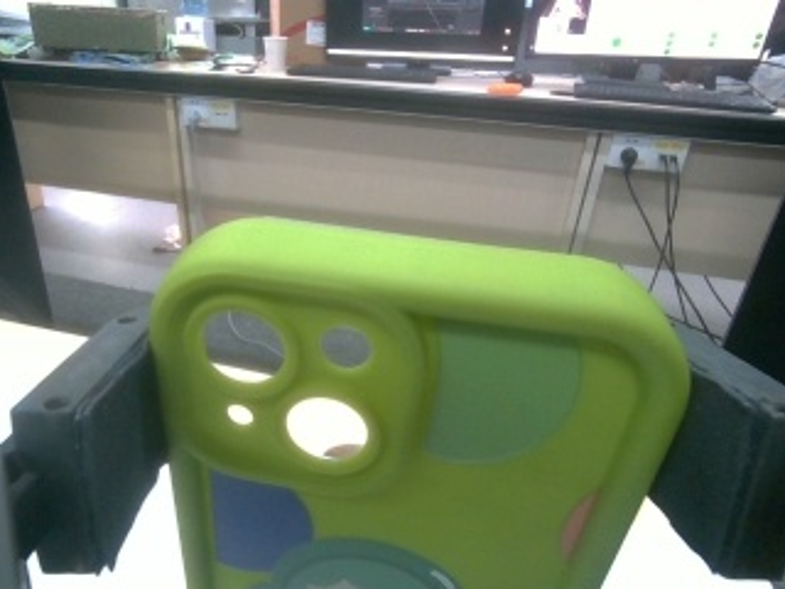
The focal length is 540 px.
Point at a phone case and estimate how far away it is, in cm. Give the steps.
Location: (425, 386)
Opposite edges: (163, 403), (683, 403)
Span in pixels = 683 − 163 = 520 px
True span ≈ 7.6 cm
Distance from the camera = focal length × true span ÷ span in pixels = 540 × 7.6 ÷ 520 = 7.9 cm
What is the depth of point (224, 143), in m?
1.61
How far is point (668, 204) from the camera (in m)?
1.33
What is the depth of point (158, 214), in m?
2.56
